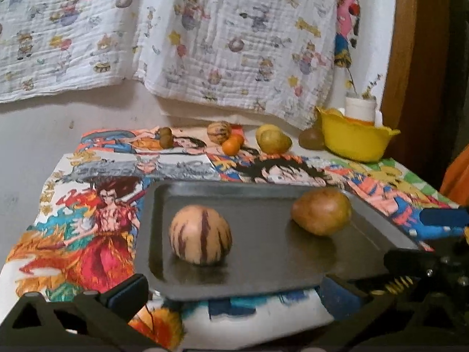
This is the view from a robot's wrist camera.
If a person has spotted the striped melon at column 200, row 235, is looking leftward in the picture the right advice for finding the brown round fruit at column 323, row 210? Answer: no
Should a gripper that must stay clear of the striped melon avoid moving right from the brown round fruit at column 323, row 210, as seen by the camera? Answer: no
